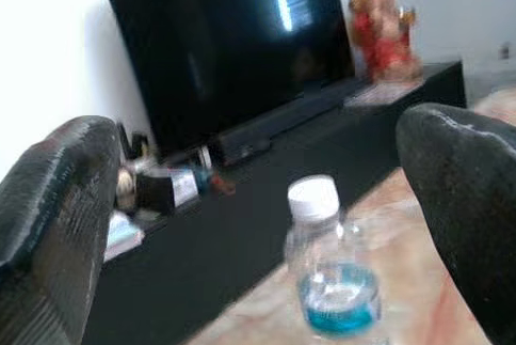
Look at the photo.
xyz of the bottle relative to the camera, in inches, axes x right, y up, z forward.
(2.9, -3.2, 10.3)
